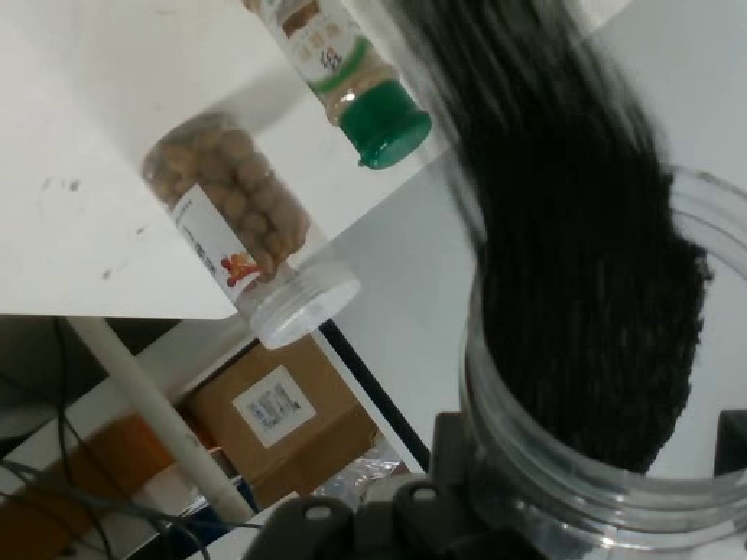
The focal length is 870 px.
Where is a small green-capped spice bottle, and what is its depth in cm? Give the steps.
Pixel: (346, 71)
Opposite edges: (310, 88), (372, 43)
Span in pixels = √((372 - 310)² + (88 - 43)²) = 77 px
Actual span ≈ 3.3 cm
Distance = focal length × actual span / span in pixels = 870 × 3.3 / 77 = 37.3 cm
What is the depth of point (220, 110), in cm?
47.8
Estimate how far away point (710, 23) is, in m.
0.930
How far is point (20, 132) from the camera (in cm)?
38.0
